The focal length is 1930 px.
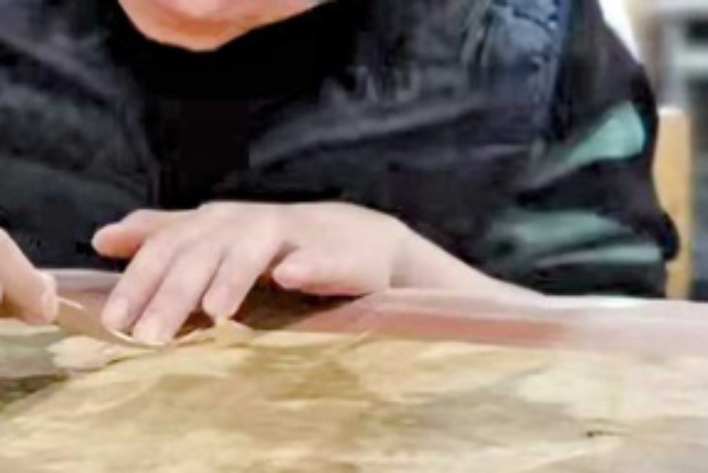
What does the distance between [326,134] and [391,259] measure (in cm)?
24

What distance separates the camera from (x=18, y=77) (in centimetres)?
113

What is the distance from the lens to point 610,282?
1.12 meters

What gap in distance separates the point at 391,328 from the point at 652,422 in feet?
0.58

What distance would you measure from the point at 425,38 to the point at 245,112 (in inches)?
4.5

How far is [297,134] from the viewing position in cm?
113

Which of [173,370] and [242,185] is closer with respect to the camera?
[173,370]

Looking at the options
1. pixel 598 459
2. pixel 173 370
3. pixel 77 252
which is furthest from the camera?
pixel 77 252

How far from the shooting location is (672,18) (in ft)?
11.2

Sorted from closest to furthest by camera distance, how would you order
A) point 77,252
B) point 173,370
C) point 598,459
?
point 598,459 → point 173,370 → point 77,252

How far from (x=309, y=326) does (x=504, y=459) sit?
22 cm

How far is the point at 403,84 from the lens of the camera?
114 centimetres

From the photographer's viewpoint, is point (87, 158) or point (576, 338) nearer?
point (576, 338)

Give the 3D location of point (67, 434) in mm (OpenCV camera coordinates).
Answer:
(-92, 64, 621)

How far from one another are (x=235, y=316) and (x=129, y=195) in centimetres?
32

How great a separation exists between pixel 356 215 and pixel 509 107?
0.25 m

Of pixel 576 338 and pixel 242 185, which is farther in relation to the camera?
pixel 242 185

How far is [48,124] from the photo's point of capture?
1128mm

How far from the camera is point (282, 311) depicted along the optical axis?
2.74ft

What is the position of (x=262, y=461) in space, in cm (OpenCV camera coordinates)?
(-3, 7, 59)

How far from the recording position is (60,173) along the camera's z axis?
1131 millimetres

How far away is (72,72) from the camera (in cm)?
112

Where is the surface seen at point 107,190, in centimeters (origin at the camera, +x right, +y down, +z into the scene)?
(-14, -3, 112)
